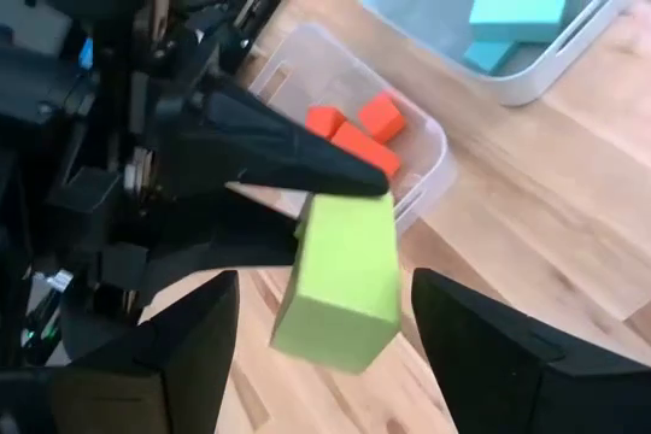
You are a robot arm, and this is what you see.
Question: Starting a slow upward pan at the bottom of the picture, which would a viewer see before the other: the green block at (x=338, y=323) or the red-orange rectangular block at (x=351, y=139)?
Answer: the green block

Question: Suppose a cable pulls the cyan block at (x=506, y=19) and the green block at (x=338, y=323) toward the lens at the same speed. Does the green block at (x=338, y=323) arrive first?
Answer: yes

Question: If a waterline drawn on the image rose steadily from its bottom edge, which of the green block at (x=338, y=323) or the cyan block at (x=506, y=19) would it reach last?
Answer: the cyan block

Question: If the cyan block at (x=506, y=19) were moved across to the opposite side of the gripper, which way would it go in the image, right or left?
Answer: left

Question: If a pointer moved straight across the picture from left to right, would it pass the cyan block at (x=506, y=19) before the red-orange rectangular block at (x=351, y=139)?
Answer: no

